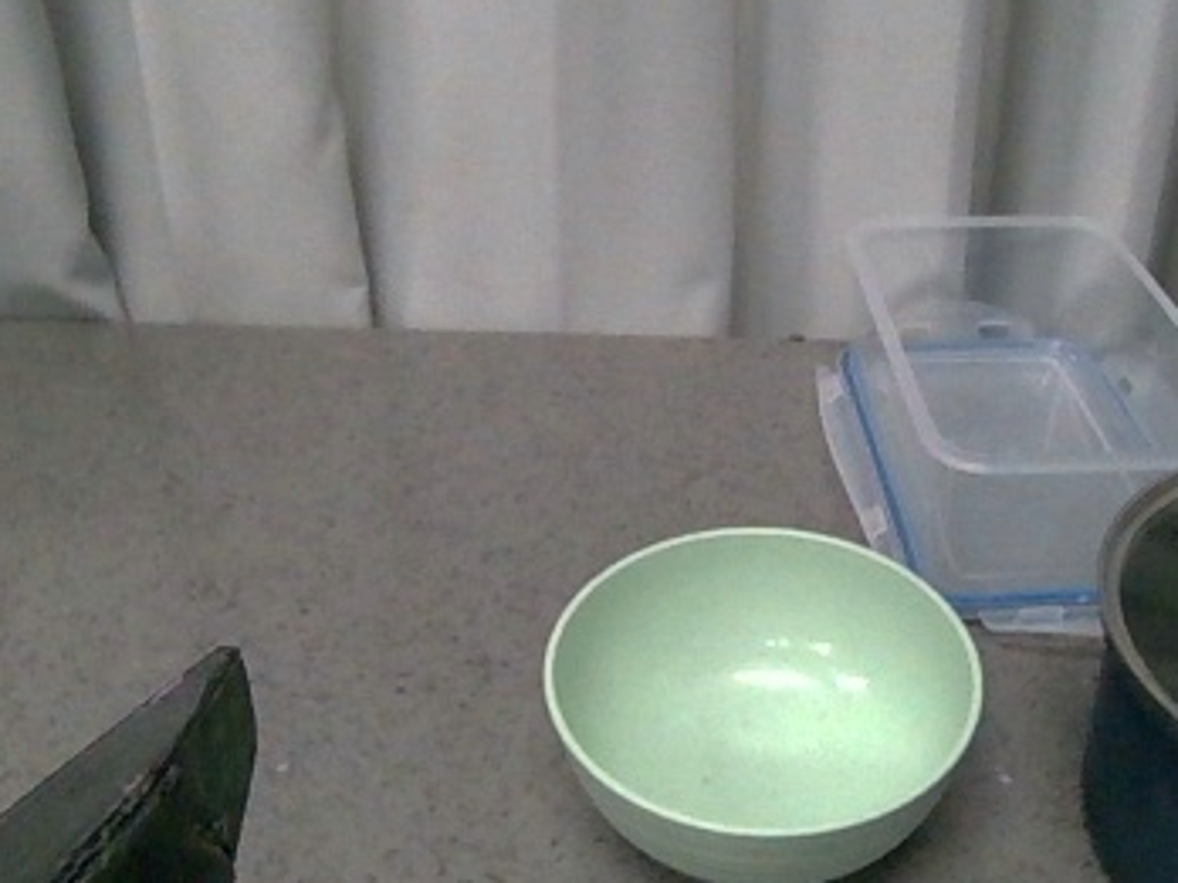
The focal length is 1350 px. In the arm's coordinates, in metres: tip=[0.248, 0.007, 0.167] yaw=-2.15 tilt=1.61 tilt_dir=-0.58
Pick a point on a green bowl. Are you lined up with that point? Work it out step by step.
Green bowl: at (763, 698)
Spot straight below the gripper: below the image
Error right in the image ≈ 0.016 m
Error up in the image ≈ 0.282 m
Image right, in the arm's axes = (cos(yaw), sin(yaw)) = (cos(-2.15), sin(-2.15)) = (-0.547, -0.837)
Image up, in the arm's axes = (-sin(yaw), cos(yaw)) = (0.837, -0.547)
Move = error right × image right + error up × image up = 0.016 × (-0.547, -0.837) + 0.282 × (0.837, -0.547) = (0.227, -0.168) m
Target = tip + move = (0.248, 0.007) + (0.227, -0.168) = (0.475, -0.161) m
Distance to move = √(0.227² + (-0.168)²) = 0.282 m
Lined up (within 0.02 m)? 0.282 ≥ 0.02, so no
